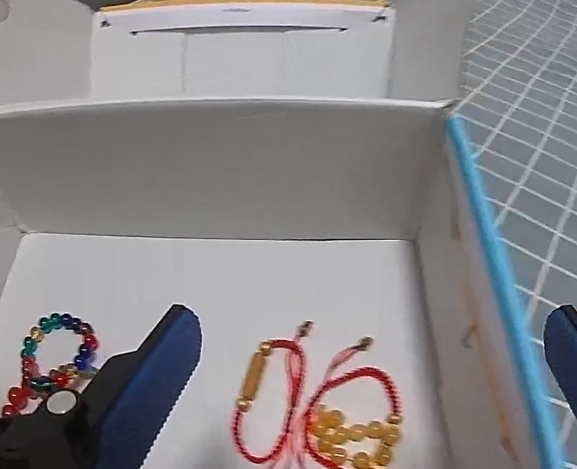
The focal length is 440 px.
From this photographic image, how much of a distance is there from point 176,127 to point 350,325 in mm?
160

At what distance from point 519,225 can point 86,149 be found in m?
0.326

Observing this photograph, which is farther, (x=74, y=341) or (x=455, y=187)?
(x=74, y=341)

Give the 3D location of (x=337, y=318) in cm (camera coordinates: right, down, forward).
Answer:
(3.0, 5.4, 27.5)

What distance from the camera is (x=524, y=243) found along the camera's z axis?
30.6 cm

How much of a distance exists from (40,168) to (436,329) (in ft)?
0.929

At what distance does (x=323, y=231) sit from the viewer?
1.001ft

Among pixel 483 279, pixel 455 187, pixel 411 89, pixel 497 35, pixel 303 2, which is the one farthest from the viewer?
pixel 497 35

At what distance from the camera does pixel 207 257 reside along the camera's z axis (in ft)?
1.014

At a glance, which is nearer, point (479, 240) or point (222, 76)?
point (479, 240)

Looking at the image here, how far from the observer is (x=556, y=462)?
111 mm

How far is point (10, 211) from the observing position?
30.6cm

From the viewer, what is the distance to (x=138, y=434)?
8.2 centimetres

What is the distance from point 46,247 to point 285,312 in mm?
204

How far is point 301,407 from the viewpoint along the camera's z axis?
24.1cm

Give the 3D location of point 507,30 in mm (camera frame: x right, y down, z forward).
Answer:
(346, -333, 589)

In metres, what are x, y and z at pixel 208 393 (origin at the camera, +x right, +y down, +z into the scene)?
(-0.051, 0.095, 0.248)

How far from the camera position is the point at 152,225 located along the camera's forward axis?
31.1 centimetres

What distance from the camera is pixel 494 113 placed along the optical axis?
42.8 cm

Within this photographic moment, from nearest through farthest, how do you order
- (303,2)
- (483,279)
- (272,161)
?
(483,279) → (272,161) → (303,2)

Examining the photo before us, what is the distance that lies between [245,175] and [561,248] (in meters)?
0.250

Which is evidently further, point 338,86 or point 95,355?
point 338,86

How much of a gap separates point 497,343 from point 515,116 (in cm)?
36.6
